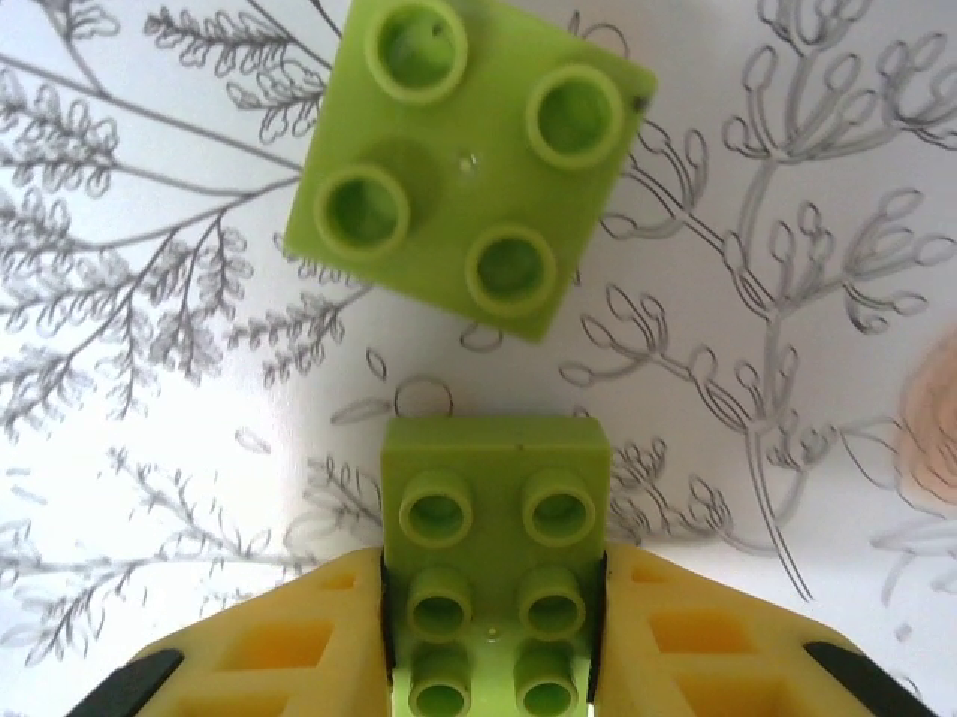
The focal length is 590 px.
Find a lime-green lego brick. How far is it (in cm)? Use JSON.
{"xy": [429, 194], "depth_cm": 6.0}
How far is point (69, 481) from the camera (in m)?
0.09
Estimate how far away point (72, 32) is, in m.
0.07
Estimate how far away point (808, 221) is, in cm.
8.4
